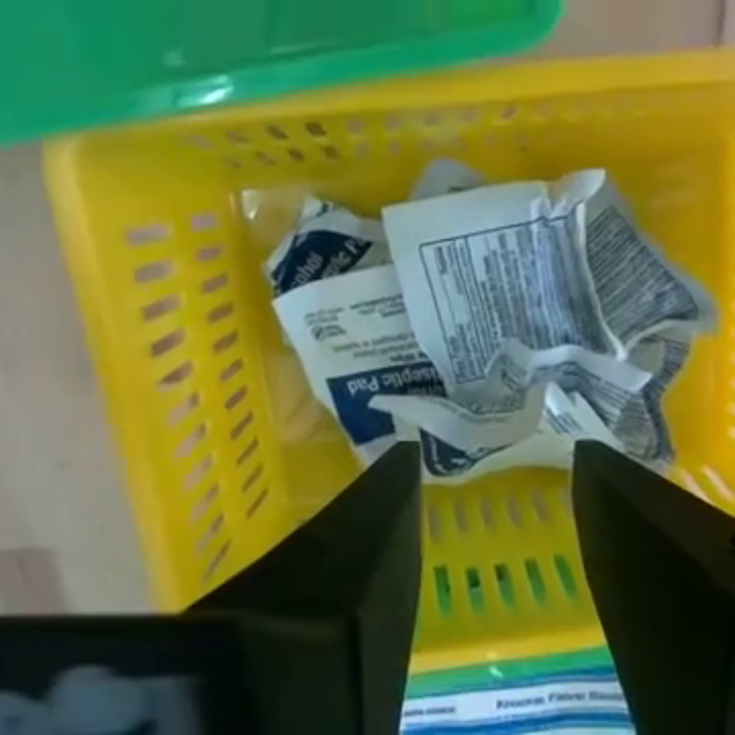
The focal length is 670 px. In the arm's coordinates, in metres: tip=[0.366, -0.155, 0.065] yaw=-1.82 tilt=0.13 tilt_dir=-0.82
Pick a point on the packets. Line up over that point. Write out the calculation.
Packets: pixel (482, 327)
Spot straight below the gripper: (476, 392)
Gap right in the image: about 0.001 m
Gap up in the image: about 0.017 m
Image right, in the arm's axes = (cos(yaw), sin(yaw)) = (cos(-1.82), sin(-1.82)) = (-0.247, -0.969)
Image up, in the arm's axes = (-sin(yaw), cos(yaw)) = (0.969, -0.247)
Move = gap right * image right + gap up * image up = 0.001 * (-0.247, -0.969) + 0.017 * (0.969, -0.247) = (0.016, -0.005) m
Target = tip + move = (0.366, -0.155) + (0.016, -0.005) = (0.382, -0.160) m
Distance to move = sqrt(0.016^2 + (-0.005)^2) = 0.017 m
Lined up before the move (within 0.02 m)? 0.017 < 0.02, so yes
